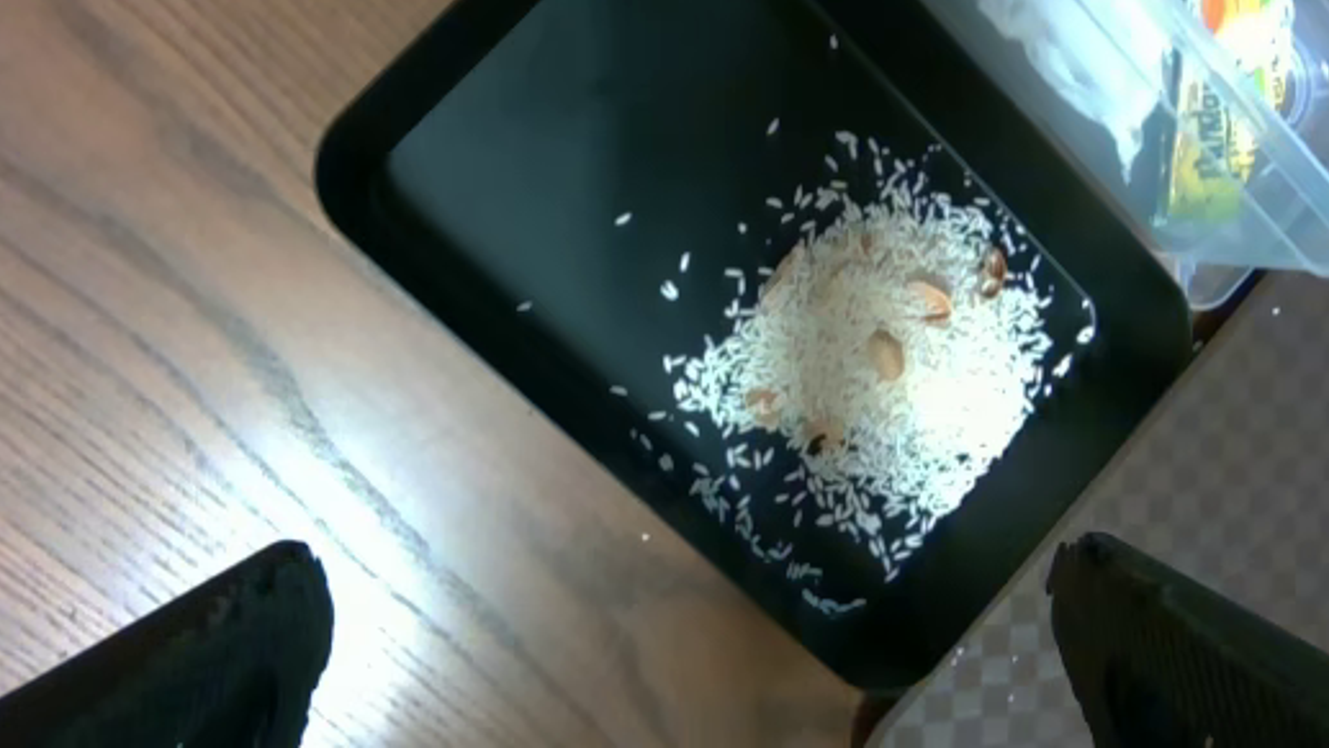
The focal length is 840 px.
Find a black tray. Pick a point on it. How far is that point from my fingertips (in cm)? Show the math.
Where the fingertips would meet: pixel (676, 584), depth ≈ 9.5 cm
Black tray: pixel (692, 14), depth ≈ 30.9 cm
Ahead = object depth − fingertip depth = 30.9 − 9.5 = 21.4 cm
Right of the fingertips ≈ 0.4 cm
Down from the fingertips ≈ -13.5 cm
Distance = √(ahead² + right² + down²) = √(21.4² + 0.4² + (-13.5)²) = 25.3 cm
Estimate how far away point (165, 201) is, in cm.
27.8
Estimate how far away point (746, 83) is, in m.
0.313
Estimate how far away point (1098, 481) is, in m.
0.317
